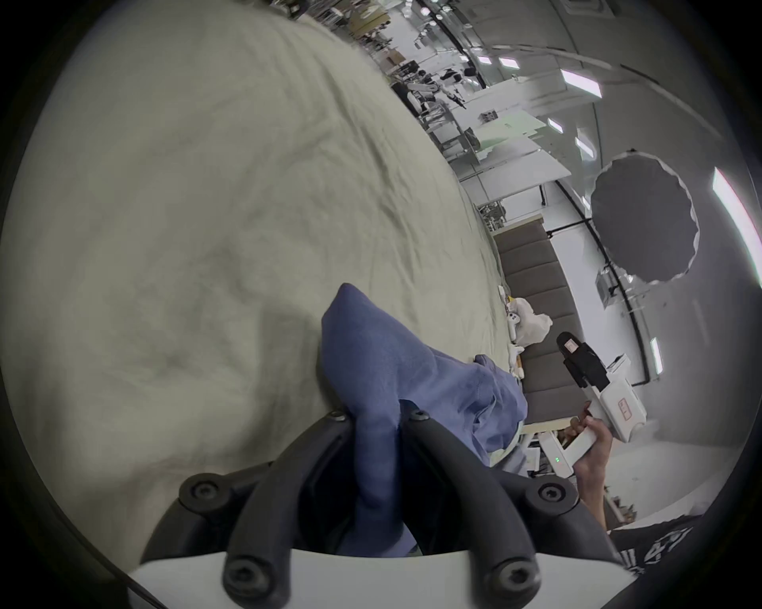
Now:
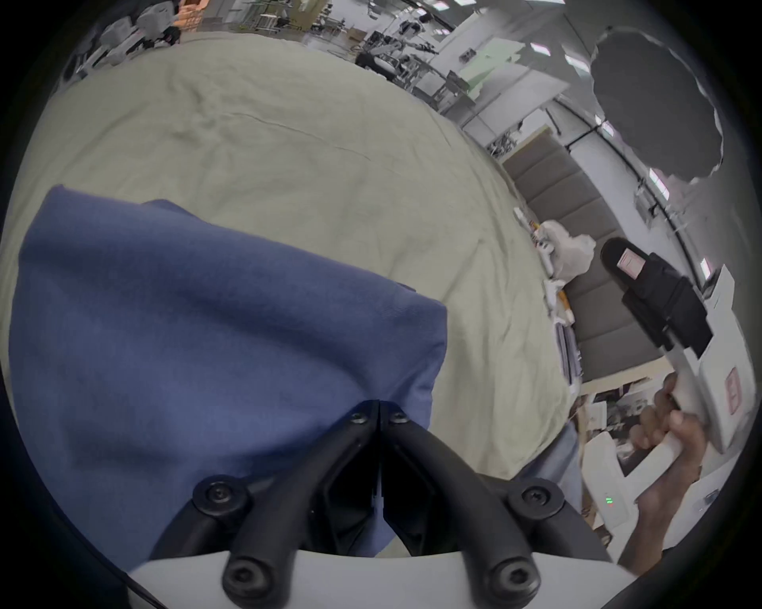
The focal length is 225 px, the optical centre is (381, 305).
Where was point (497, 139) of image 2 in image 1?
[489, 204]
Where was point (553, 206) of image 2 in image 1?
[525, 285]
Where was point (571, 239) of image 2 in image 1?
[534, 315]
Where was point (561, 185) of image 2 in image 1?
[537, 269]
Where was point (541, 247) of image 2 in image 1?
[510, 317]
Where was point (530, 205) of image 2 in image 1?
[507, 280]
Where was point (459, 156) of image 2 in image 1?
[481, 251]
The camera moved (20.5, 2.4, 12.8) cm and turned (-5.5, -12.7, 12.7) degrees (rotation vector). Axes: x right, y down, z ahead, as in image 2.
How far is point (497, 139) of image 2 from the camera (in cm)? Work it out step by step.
In image 1: (489, 204)
Lens distortion: too large to triangulate
Depth ≈ 189.3 cm
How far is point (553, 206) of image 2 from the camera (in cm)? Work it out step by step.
In image 1: (525, 285)
Lens distortion: too large to triangulate
Depth ≈ 70.1 cm
